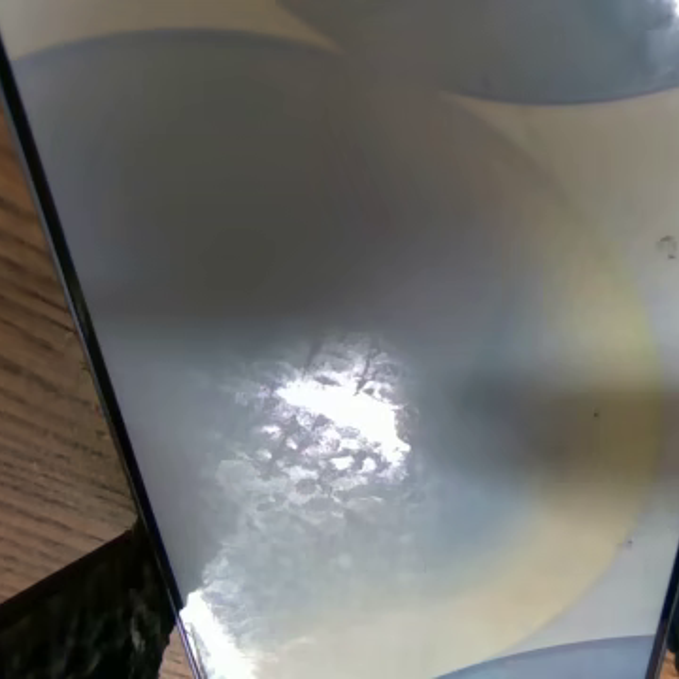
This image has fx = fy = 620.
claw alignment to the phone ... 1 mm left, then 54 mm up
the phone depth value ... 72 mm
